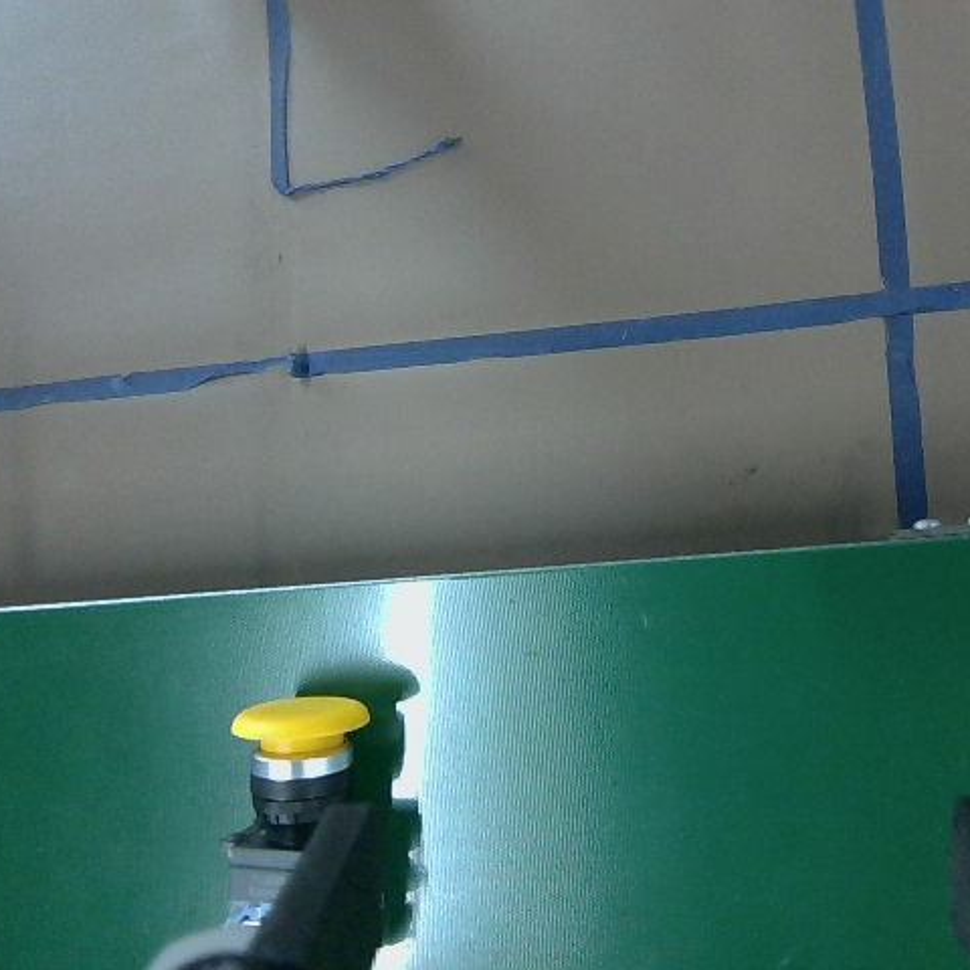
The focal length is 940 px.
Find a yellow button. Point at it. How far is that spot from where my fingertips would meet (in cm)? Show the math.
Where the fingertips would meet: at (659, 823), depth ≈ 16.0 cm
Yellow button: at (296, 726), depth ≈ 28.5 cm
Forward = object depth - fingertip depth = 28.5 - 16.0 = 12.5 cm
Right of the fingertips ≈ -10.1 cm
Down from the fingertips ≈ 1.6 cm
Total distance = sqrt(forward^2 + right^2 + down^2) = sqrt(12.5^2 + (-10.1)^2 + 1.6^2) = 16.1 cm
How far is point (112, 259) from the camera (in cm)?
41.1
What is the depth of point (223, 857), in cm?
30.2
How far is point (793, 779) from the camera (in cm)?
26.8
